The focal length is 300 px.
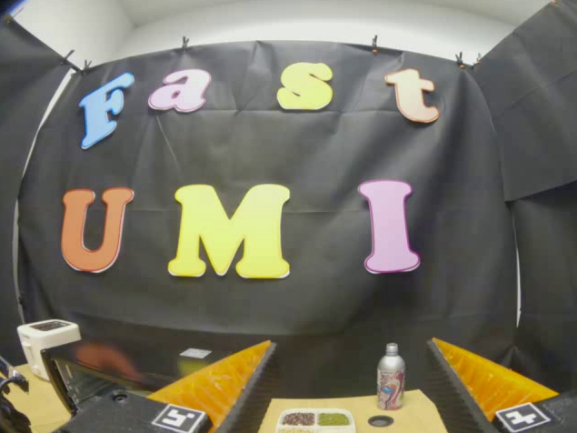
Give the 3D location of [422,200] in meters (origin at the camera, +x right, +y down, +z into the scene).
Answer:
(0.408, -0.060, 0.831)

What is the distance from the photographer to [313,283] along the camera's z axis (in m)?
0.793

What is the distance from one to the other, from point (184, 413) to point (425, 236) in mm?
870

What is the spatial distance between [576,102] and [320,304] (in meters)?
1.013

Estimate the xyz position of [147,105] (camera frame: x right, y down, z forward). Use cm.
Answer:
(-55.0, -46.6, 93.5)

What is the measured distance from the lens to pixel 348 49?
1025 millimetres

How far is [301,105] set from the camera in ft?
3.100

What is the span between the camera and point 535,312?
1.977 ft

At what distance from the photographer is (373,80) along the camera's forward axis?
0.976 meters

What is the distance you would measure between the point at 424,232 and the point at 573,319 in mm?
561

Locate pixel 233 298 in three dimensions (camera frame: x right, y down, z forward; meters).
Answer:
(-0.160, 0.257, 0.785)

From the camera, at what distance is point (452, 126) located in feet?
2.896

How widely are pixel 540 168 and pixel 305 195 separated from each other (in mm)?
746

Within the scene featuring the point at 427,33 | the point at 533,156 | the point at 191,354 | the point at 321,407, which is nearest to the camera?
the point at 191,354

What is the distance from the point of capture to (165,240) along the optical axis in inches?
32.61

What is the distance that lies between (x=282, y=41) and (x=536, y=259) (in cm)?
133.8

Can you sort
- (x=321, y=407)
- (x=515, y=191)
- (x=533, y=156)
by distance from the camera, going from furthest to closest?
1. (x=515, y=191)
2. (x=533, y=156)
3. (x=321, y=407)

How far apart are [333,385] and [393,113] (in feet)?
3.362

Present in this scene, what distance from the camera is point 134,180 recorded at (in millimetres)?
868

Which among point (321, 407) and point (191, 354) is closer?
point (191, 354)

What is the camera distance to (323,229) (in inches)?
32.81

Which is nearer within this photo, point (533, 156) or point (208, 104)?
point (533, 156)

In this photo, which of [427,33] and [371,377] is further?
[427,33]
